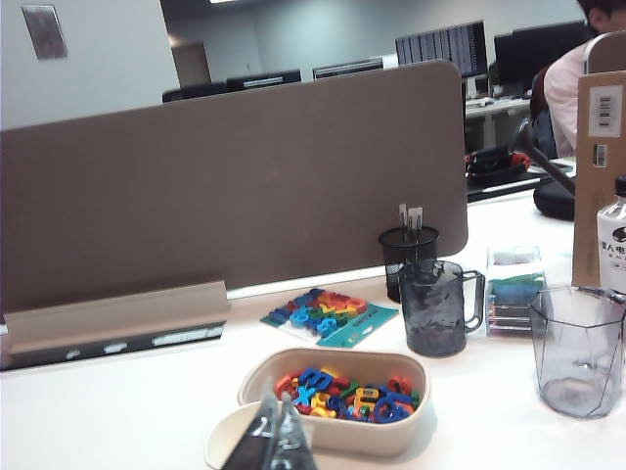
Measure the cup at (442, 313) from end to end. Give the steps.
Physical size ≈ 11.5 cm
Edges: (442, 260), (442, 355)
Size in pixels = 355 − 260 = 95 px
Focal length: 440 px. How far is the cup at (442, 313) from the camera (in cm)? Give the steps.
Depth = focal length × physical size / size in pixels = 440 × 11.5 / 95 = 53.3 cm
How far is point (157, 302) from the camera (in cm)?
73.7
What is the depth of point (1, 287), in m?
0.759
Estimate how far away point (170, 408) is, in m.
0.521
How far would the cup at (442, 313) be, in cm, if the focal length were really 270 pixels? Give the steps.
Depth = focal length × physical size / size in pixels = 270 × 11.5 / 95 = 32.7 cm
